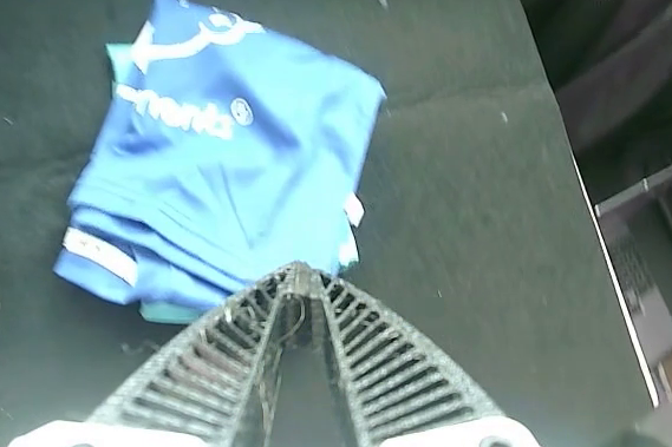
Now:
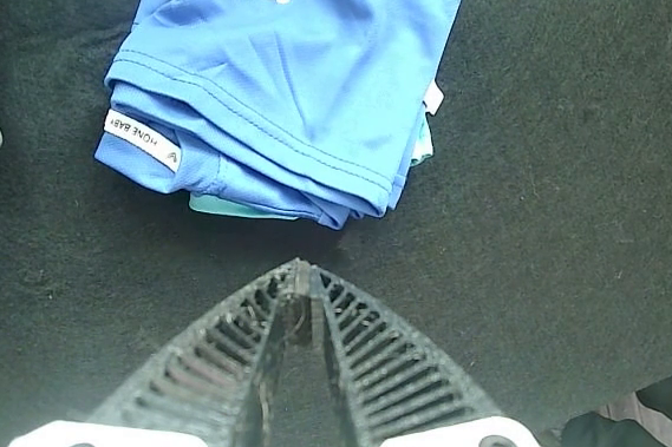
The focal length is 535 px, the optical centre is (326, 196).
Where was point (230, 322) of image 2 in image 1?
on the gripper
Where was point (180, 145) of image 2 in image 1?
[135, 259]
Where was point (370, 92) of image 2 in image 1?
[301, 206]
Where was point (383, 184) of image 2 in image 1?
hidden
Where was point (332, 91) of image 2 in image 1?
[268, 206]
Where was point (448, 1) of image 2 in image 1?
[361, 131]
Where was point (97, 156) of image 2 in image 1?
[58, 272]
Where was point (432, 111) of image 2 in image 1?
[356, 223]
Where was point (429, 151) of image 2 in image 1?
[355, 258]
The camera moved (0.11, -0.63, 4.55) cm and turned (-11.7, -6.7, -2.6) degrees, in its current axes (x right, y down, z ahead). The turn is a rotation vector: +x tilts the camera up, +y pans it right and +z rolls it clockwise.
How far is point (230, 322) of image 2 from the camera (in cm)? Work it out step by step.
In image 1: it moves with the camera, so can't triangulate
Estimated depth ≈ 10.8 cm
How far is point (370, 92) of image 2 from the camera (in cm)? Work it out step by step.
In image 1: (301, 206)
Lens distortion: small
With the camera's turn undone = (301, 206) rotated by (11.7, 6.7, 2.6) degrees = (366, 96)
Parallax in x = 366 − 370 = -4 px, too small to triangulate
Estimated depth ≈ 28.9 cm
